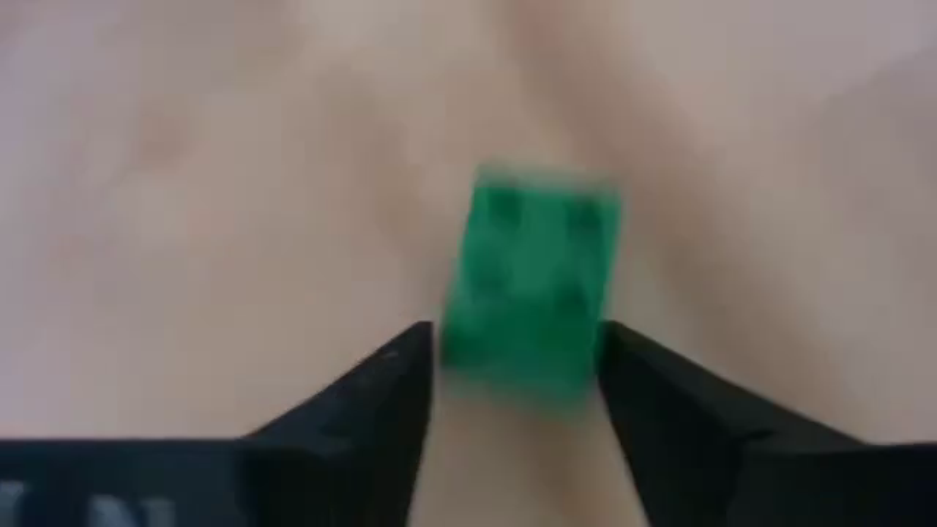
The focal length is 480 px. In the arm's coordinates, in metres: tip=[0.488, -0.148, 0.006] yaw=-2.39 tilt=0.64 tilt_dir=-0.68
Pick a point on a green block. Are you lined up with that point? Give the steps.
Green block: pixel (521, 319)
Going straight down, the gripper lands at: (516, 350)
Error right in the image ≈ 0.001 m
Error up in the image ≈ 0.004 m
Image right, in the arm's axes = (cos(yaw), sin(yaw)) = (cos(-2.39), sin(-2.39)) = (-0.731, -0.683)
Image up, in the arm's axes = (-sin(yaw), cos(yaw)) = (0.683, -0.731)
Move = error right * image right + error up * image up = 0.001 * (-0.731, -0.683) + 0.004 * (0.683, -0.731) = (0.002, -0.004) m
Target = tip + move = (0.488, -0.148) + (0.002, -0.004) = (0.490, -0.152) m
Length of the move = sqrt(0.002^2 + (-0.004)^2) = 0.004 m
Lined up (within 0.02 m)? 0.004 < 0.02, so yes
